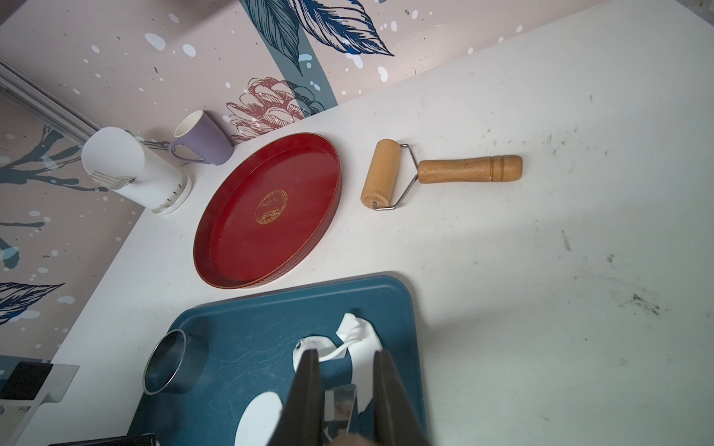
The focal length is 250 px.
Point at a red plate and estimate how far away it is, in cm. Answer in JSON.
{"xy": [269, 214], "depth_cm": 44.9}
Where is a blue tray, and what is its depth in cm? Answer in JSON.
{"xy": [254, 329], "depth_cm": 33.3}
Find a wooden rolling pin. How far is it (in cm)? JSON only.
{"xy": [499, 168], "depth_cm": 28.4}
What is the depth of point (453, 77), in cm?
44.0
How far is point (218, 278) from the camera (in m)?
0.407
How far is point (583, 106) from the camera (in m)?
0.310
